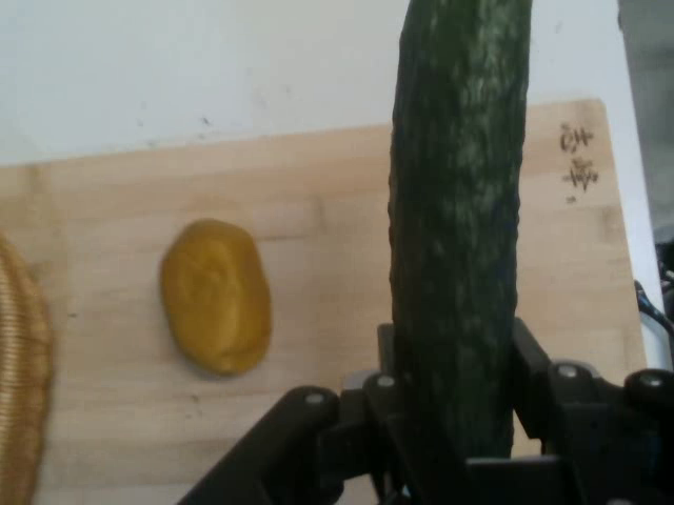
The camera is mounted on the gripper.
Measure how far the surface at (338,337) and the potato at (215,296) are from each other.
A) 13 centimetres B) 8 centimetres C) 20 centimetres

B) 8 centimetres

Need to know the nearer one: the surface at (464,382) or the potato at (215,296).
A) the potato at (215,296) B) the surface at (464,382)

B) the surface at (464,382)

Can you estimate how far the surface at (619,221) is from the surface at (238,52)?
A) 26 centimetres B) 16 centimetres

A) 26 centimetres

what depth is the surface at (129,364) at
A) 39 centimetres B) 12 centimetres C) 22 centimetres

A) 39 centimetres

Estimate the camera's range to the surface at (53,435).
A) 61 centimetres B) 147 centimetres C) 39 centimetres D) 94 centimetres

C) 39 centimetres

